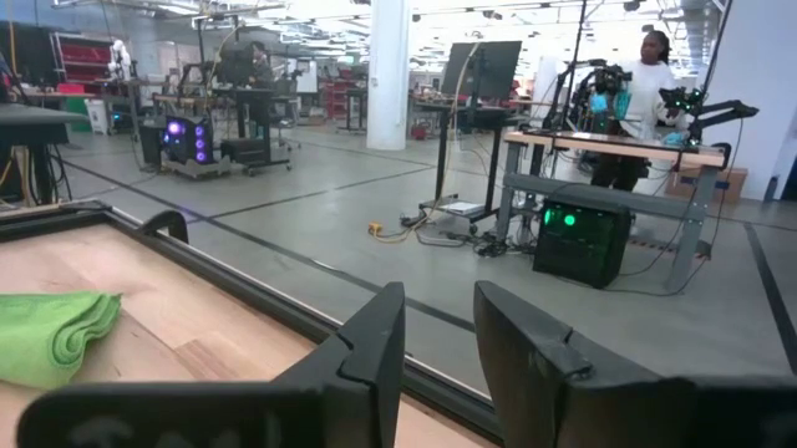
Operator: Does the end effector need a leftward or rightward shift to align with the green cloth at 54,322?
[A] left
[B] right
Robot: A
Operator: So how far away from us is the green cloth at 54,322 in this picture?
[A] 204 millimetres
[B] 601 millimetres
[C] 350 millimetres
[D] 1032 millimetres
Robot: C
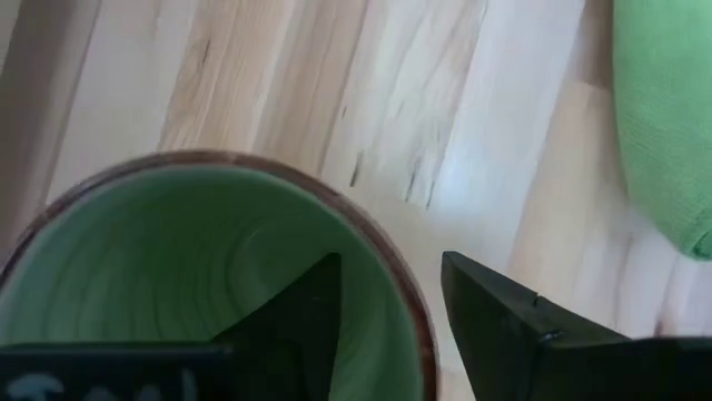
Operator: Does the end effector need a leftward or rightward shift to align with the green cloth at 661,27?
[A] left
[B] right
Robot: B
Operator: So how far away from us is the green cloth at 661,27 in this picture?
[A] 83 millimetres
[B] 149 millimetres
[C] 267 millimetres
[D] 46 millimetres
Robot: B
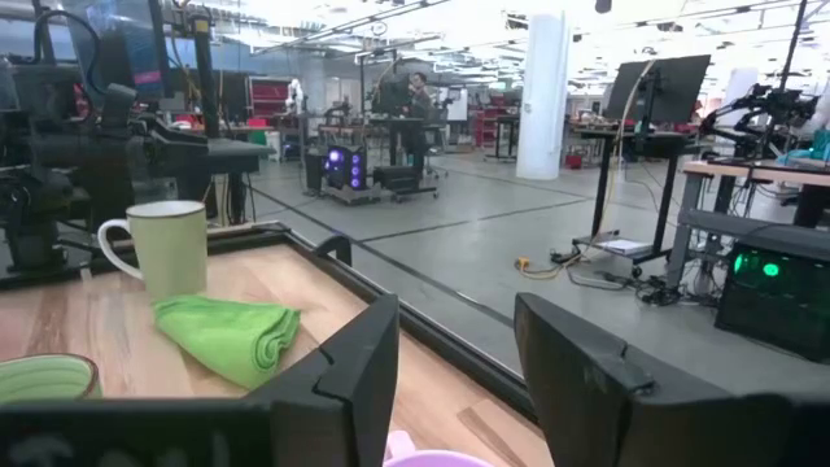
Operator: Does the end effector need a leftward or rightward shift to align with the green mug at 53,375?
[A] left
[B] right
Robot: A
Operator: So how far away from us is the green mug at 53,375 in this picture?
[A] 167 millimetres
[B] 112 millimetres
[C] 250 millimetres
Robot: C
